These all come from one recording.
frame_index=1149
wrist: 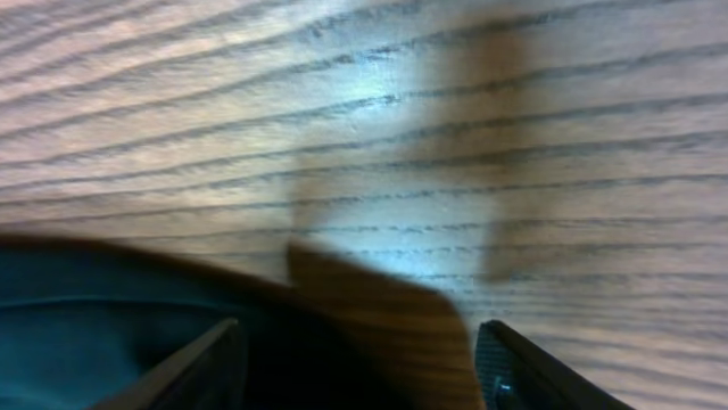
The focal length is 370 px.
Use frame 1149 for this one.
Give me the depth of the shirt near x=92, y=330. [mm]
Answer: 138
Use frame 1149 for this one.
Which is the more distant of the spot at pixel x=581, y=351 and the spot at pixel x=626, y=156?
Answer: spot at pixel x=581, y=351
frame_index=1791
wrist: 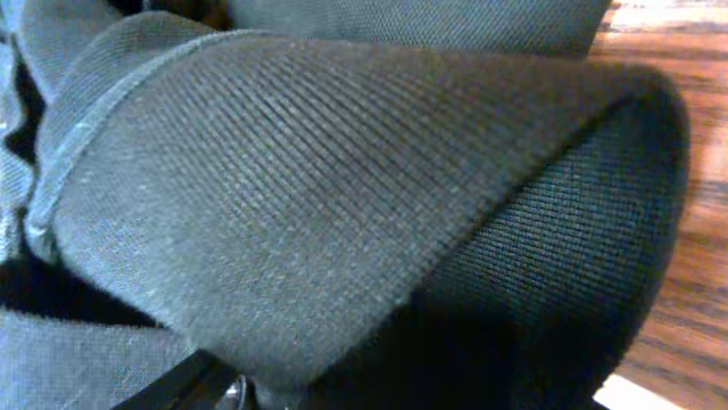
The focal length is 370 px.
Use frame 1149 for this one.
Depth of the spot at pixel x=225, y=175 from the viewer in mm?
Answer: 111
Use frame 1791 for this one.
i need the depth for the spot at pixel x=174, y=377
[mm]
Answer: 63
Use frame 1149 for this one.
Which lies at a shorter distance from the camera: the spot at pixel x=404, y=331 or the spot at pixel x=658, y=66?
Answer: spot at pixel x=658, y=66
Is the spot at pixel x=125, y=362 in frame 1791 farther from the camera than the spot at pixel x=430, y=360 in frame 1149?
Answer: No.
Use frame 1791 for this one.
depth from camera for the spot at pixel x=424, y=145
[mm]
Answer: 61
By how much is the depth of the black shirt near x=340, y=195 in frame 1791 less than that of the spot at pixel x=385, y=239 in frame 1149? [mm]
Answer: 47
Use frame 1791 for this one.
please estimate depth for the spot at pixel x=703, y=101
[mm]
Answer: 69
